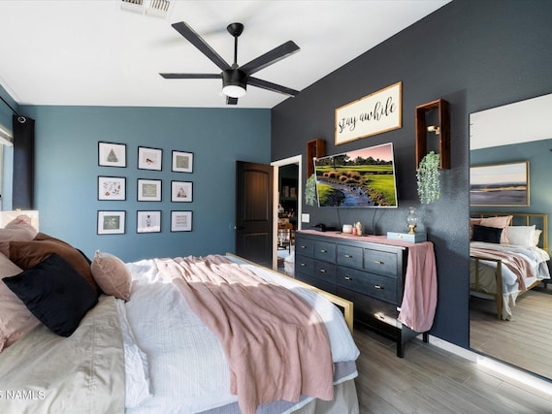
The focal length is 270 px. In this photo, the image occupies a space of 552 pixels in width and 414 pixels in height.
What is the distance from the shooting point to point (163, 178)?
4136mm

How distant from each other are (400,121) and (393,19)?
951mm

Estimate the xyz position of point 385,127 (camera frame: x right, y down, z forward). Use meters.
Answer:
(1.21, -0.88, 2.92)

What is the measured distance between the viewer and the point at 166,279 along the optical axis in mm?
2069

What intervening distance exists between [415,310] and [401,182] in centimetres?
126

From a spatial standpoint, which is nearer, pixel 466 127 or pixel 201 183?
pixel 466 127

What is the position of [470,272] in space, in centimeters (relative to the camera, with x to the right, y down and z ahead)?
(162, 55, 219)

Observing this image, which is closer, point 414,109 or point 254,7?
point 254,7

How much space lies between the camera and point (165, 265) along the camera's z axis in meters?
2.49

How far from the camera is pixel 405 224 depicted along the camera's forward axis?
8.90ft

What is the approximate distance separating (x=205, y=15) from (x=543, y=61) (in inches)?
101

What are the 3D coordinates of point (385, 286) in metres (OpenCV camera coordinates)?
(0.97, 0.70, 2.33)

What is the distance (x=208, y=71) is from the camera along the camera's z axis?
3143 millimetres

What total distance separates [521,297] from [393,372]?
114 cm

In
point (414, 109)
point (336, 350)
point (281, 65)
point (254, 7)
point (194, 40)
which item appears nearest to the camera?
point (336, 350)

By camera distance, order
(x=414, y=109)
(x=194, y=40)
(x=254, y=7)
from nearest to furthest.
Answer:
(x=194, y=40) → (x=254, y=7) → (x=414, y=109)

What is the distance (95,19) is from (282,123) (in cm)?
297

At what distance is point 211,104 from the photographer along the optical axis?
428 cm

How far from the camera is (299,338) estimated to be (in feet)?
4.32

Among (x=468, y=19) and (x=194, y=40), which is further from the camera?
(x=468, y=19)

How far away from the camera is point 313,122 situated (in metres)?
3.98

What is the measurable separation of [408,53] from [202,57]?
2.14 meters

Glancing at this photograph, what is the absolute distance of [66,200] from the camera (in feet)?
11.8
